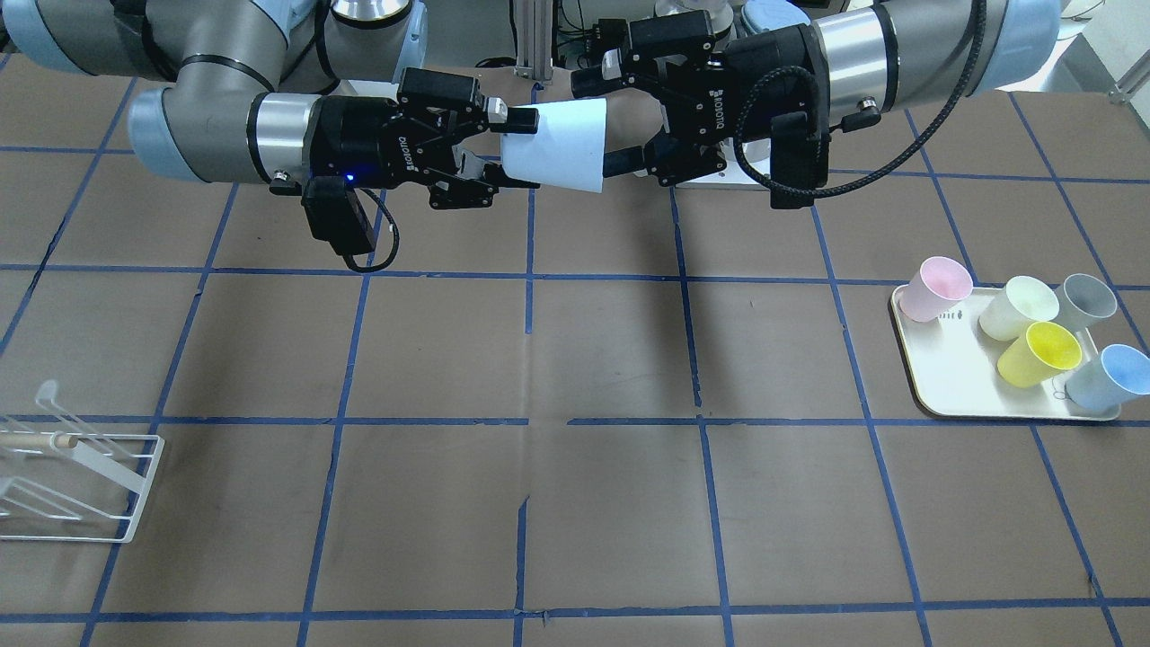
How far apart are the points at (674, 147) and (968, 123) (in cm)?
99.0
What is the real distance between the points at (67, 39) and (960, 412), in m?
1.09
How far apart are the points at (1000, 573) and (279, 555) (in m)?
0.88
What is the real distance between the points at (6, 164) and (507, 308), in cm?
87.6
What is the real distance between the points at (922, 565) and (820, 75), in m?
0.64
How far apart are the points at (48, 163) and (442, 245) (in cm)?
68.2
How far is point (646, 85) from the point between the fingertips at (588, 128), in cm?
6.7
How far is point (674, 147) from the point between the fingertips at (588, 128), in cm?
7.0
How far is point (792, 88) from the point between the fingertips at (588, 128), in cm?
15.6
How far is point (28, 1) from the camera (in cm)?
52.0
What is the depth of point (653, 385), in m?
0.89
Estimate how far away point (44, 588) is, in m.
0.72
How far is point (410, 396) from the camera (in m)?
0.86
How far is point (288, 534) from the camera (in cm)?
76.5
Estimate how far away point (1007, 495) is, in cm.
83.1
